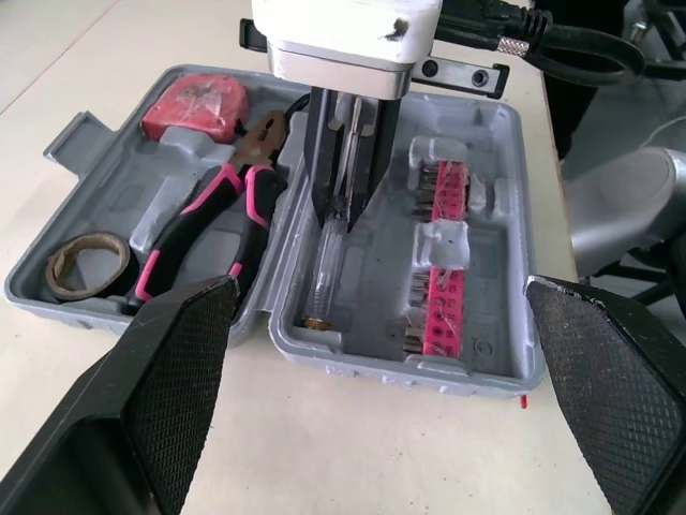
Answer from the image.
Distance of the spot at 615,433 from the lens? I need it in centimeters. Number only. 6.9
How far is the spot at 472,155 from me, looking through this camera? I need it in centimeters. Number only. 27.0
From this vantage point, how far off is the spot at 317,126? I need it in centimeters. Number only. 18.7
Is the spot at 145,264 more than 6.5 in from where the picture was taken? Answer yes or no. Yes.
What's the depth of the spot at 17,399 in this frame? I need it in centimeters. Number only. 18.5
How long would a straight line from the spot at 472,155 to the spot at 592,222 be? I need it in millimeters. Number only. 188
